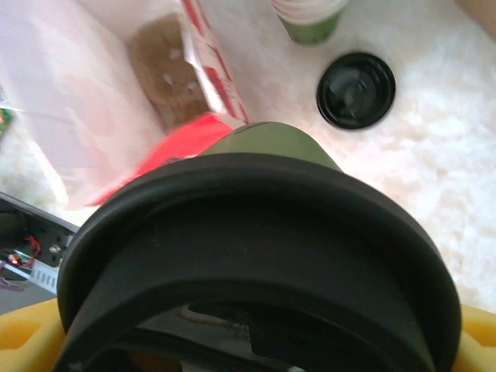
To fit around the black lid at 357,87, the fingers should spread nine centimetres.
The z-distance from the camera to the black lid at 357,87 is thirty-seven centimetres.
